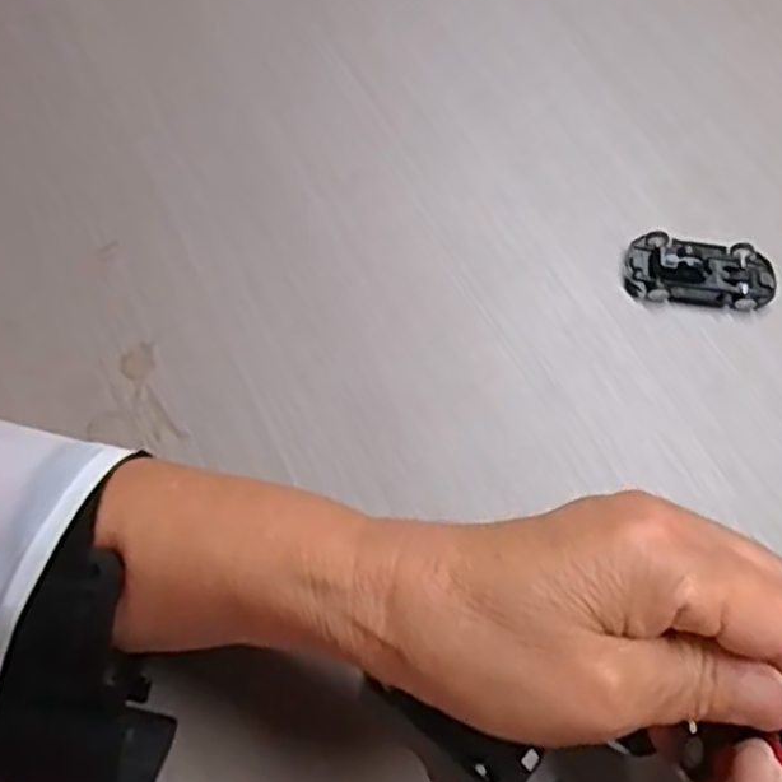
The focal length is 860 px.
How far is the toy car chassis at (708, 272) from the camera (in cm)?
38.4
